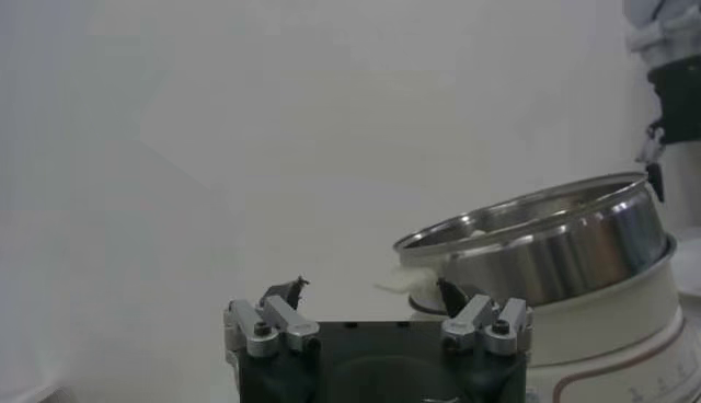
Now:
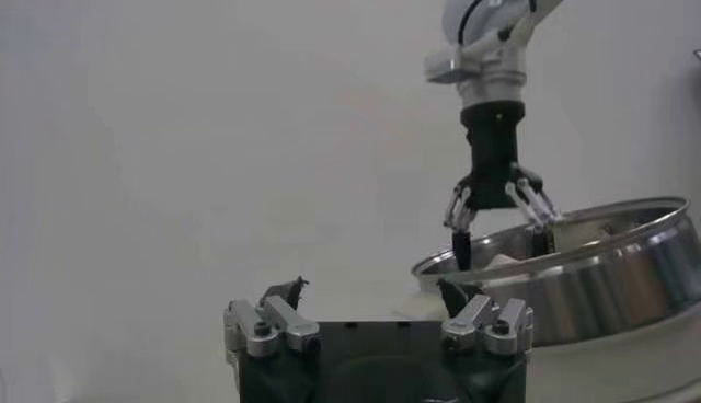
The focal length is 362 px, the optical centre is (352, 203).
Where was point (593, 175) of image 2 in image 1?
[567, 156]
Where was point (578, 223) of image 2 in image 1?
[551, 200]
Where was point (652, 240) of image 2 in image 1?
[613, 209]
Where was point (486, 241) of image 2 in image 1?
[465, 219]
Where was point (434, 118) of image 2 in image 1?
[415, 101]
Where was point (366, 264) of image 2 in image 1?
[350, 245]
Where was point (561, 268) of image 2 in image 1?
[531, 237]
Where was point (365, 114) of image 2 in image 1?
[347, 97]
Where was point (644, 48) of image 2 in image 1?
[617, 32]
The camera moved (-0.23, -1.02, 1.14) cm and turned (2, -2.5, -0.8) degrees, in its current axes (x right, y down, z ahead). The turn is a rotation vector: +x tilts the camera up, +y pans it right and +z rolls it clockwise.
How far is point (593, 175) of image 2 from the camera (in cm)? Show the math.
Match in image 1: (567, 156)
Lens distortion: small
Corrected for the turn = (567, 156) rotated by (-2, 2.5, 0.8) degrees = (589, 171)
Disparity in x = 589 - 593 = -4 px, too small to triangulate
Estimated depth ~ 82.1 cm
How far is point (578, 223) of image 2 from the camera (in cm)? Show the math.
Match in image 1: (551, 200)
Lens distortion: small
Corrected for the turn = (551, 200) rotated by (-2, 2.5, 0.8) degrees = (572, 216)
Disparity in y = 216 - 223 = -7 px, too small to triangulate
Estimated depth ~ 48.5 cm
